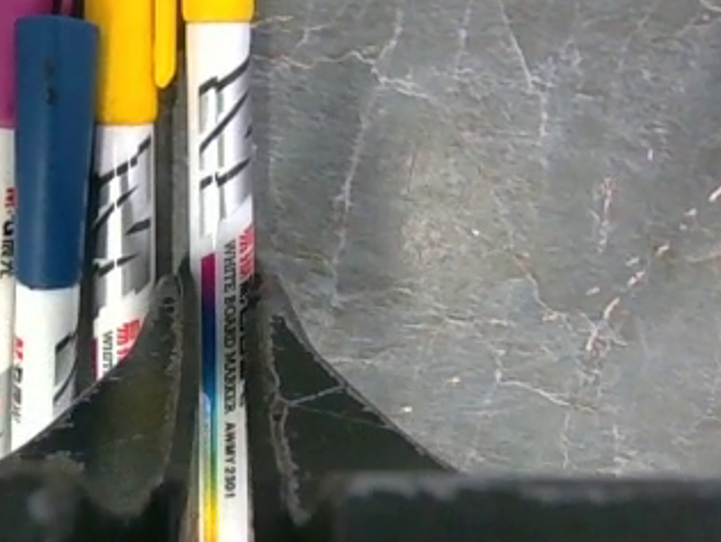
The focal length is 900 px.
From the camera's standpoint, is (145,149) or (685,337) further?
(685,337)

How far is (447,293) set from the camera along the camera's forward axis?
154mm

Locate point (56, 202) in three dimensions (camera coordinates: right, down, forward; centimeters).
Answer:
(-4.6, -1.0, 13.0)

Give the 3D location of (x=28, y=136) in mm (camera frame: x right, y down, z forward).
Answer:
(-49, -20, 127)

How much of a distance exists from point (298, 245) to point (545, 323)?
44mm

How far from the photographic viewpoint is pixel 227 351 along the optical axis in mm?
122

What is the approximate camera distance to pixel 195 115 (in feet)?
0.438

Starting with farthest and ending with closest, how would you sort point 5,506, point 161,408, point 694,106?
point 694,106
point 161,408
point 5,506

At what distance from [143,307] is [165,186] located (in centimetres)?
2.0

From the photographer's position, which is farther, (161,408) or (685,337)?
(685,337)

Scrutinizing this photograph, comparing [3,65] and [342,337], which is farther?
[342,337]

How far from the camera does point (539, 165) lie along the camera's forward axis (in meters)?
0.149

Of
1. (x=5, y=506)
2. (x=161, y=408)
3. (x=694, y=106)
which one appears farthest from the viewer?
(x=694, y=106)

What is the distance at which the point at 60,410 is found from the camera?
0.141 metres

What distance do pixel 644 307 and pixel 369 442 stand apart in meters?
0.086

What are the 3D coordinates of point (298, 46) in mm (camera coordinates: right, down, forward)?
(-10, -36, 141)

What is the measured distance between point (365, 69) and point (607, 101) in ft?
0.128

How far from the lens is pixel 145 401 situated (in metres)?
0.093

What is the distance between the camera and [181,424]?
8.8 centimetres

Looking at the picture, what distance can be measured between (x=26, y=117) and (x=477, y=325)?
81 mm

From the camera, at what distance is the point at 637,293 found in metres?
0.156

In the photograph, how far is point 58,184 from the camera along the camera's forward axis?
0.129 meters
